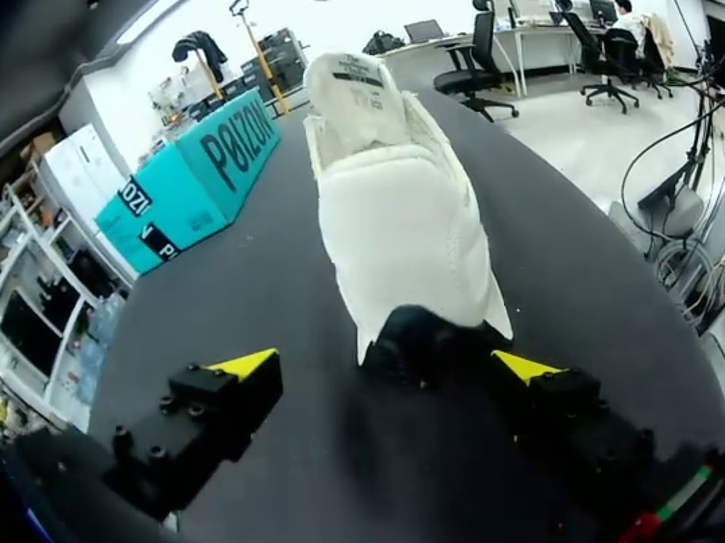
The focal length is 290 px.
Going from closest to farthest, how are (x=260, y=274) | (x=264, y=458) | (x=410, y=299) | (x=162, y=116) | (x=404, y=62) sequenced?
(x=410, y=299), (x=264, y=458), (x=260, y=274), (x=404, y=62), (x=162, y=116)

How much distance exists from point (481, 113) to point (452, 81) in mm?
377

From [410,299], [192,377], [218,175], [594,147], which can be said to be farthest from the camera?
[594,147]

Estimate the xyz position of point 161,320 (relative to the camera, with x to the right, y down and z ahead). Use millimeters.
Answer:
(-270, 68, 307)

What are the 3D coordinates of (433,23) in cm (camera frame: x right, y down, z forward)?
(67.4, -251.0, 199.4)

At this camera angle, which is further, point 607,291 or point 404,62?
point 404,62

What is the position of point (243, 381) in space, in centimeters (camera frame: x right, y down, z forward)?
(-3.7, 3.4, 7.7)

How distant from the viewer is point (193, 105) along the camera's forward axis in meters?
2.284

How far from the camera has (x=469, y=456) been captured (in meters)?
0.114

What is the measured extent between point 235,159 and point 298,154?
12.5cm

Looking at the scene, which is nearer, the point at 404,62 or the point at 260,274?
the point at 260,274

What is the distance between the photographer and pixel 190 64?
78.94 inches

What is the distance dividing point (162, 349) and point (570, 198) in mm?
449

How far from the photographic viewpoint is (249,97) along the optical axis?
0.528m

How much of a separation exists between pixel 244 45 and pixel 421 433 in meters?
3.269

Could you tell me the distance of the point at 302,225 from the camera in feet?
1.014

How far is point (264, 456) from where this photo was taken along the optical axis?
0.150 m

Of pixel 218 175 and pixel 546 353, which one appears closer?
pixel 546 353

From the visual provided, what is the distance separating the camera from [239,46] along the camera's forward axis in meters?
2.013

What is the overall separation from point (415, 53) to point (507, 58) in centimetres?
95.9

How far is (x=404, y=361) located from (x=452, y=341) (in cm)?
2.3

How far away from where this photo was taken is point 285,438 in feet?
0.510

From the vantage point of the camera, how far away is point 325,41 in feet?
7.182
